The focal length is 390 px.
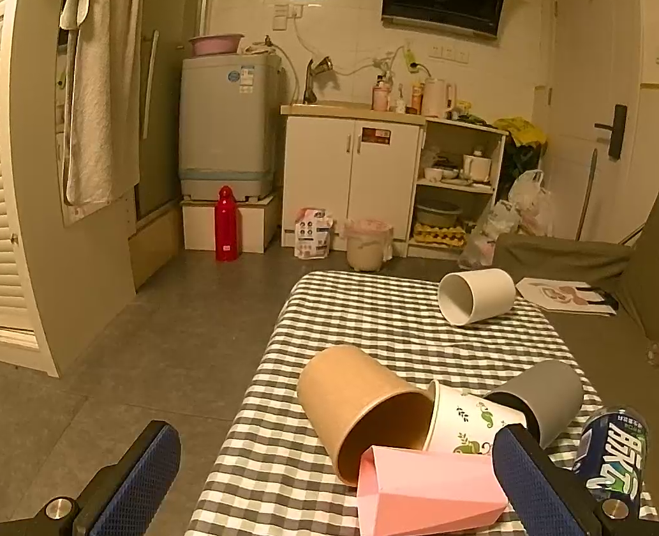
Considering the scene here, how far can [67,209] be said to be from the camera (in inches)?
42.01

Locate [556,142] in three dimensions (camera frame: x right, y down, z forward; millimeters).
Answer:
(1301, -768, 1929)

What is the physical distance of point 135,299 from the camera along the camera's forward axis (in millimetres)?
1566

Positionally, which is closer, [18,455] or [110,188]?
[18,455]

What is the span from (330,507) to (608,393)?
770 millimetres

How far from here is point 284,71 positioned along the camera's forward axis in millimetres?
2222

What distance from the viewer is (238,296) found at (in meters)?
1.661

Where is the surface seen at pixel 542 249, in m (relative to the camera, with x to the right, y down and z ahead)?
(0.724, -0.080, 1.203)

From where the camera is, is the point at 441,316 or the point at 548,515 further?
the point at 441,316

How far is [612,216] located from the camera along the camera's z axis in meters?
1.406

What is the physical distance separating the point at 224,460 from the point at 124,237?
4.781 ft

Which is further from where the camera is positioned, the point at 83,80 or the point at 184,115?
the point at 184,115

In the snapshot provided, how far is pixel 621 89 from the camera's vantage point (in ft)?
4.189

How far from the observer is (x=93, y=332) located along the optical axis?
49.85 inches

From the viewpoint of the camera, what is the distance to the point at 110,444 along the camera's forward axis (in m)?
0.831

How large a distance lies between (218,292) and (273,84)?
1.187 metres

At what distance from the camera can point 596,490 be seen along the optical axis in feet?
0.615

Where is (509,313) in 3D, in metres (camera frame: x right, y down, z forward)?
(0.275, 0.065, 0.554)

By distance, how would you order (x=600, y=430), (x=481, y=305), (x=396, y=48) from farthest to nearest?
(x=396, y=48)
(x=481, y=305)
(x=600, y=430)

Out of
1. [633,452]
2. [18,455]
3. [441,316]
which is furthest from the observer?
[18,455]

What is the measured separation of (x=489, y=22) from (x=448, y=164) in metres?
0.982

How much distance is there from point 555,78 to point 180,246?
2.448 m

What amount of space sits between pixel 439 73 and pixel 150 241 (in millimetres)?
1921
